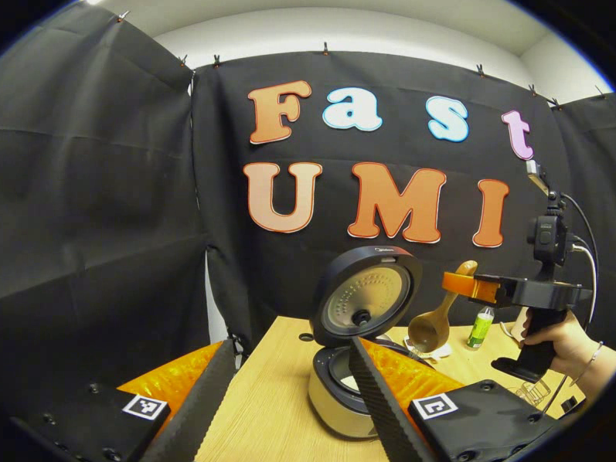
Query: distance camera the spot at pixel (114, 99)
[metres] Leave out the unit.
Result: 0.481
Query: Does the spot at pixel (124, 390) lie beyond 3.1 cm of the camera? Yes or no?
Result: yes
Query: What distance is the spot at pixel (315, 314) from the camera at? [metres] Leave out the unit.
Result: 0.386
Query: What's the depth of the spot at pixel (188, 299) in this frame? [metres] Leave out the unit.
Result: 0.894
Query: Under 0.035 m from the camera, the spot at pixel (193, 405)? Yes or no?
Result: no
